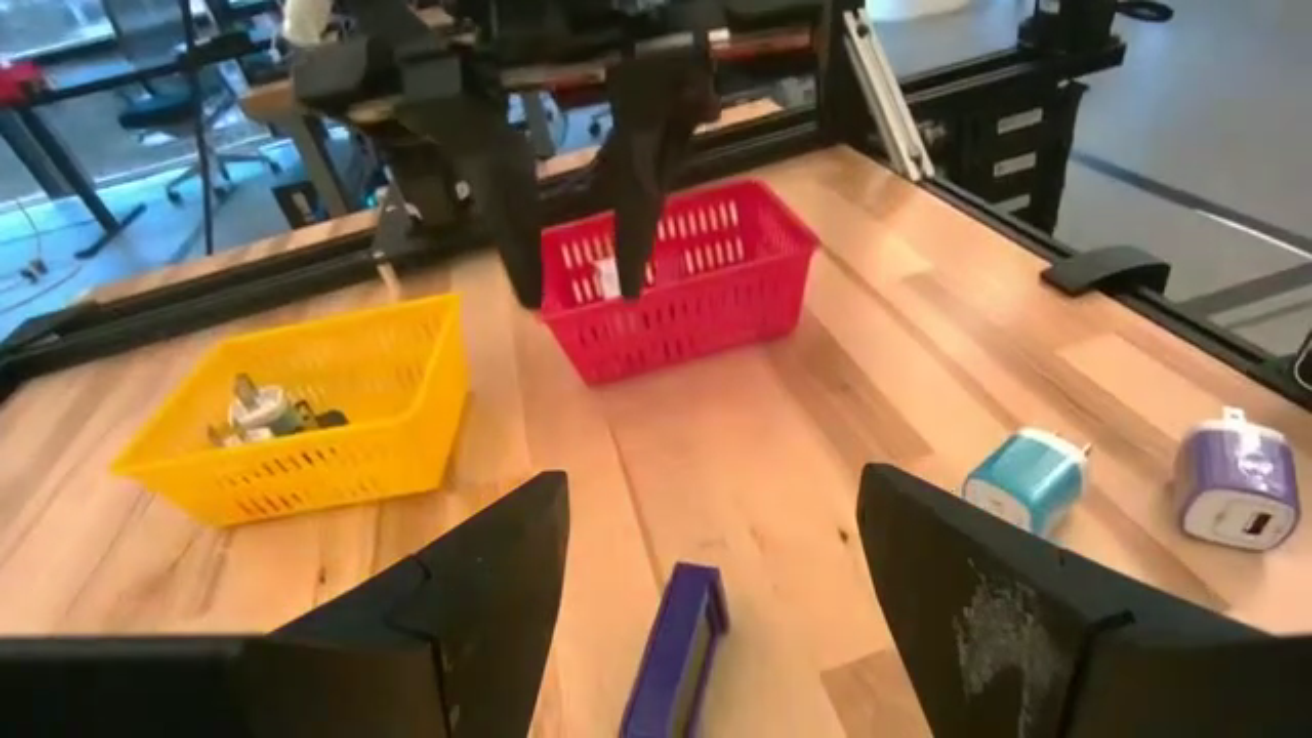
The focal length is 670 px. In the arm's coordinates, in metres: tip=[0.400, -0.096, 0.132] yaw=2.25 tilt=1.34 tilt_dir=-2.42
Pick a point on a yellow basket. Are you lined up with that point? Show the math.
Yellow basket: at (372, 361)
Where the gripper would land if lowered vertically: below the picture
Error right in the picture ≈ -0.205 m
Error up in the picture ≈ 0.254 m
Picture right, in the arm's axes = (cos(yaw), sin(yaw)) = (cos(2.25), sin(2.25)) = (-0.628, 0.778)
Picture up, in the arm's axes = (-sin(yaw), cos(yaw)) = (-0.778, -0.628)
Move = error right × picture right + error up × picture up = -0.205 × (-0.628, 0.778) + 0.254 × (-0.778, -0.628) = (-0.069, -0.319) m
New position = tip + move = (0.400, -0.096) + (-0.069, -0.319) = (0.331, -0.415) m
Distance to move = √((-0.069)² + (-0.319)²) = 0.326 m
Lined up (within 0.02 m)? 0.326 ≥ 0.02, so no
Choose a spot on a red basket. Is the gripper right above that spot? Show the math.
Red basket: at (734, 244)
Where the gripper would land if lowered vertically: below the picture
Error right in the picture ≈ 0.020 m
Error up in the picture ≈ 0.335 m
Picture right, in the arm's axes = (cos(yaw), sin(yaw)) = (cos(2.25), sin(2.25)) = (-0.628, 0.778)
Picture up, in the arm's axes = (-sin(yaw), cos(yaw)) = (-0.778, -0.628)
Move = error right × picture right + error up × picture up = 0.020 × (-0.628, 0.778) + 0.335 × (-0.778, -0.628) = (-0.273, -0.195) m
New position = tip + move = (0.400, -0.096) + (-0.273, -0.195) = (0.127, -0.291) m
Distance to move = √((-0.273)² + (-0.195)²) = 0.335 m
Lined up (within 0.02 m)? 0.335 ≥ 0.02, so no
